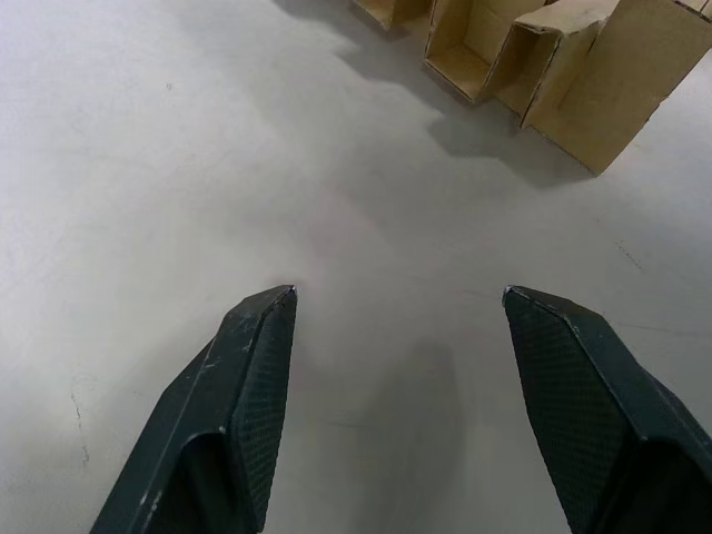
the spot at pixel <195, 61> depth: 152 mm.
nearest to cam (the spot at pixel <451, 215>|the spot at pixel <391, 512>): The spot at pixel <391, 512>.
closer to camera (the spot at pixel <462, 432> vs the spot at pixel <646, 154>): The spot at pixel <462, 432>.
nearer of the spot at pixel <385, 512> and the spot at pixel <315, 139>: The spot at pixel <385, 512>.
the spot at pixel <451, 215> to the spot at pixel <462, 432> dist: 62 mm.
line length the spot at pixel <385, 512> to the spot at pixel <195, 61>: 150 mm.
